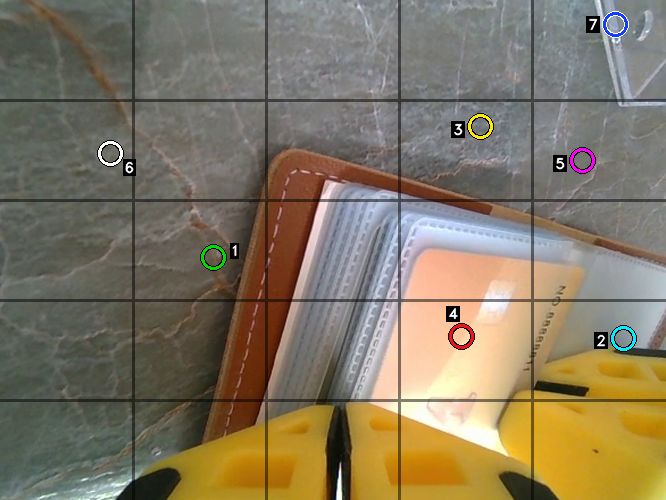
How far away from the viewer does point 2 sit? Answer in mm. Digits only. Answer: 153
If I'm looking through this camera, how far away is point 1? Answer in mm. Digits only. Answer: 79
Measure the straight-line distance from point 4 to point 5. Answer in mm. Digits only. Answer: 68
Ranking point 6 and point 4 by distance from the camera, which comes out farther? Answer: point 4
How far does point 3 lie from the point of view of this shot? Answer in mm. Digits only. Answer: 101
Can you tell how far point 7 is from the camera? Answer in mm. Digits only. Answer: 112
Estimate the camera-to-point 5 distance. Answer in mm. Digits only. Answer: 127
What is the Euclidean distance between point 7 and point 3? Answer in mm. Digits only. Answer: 48
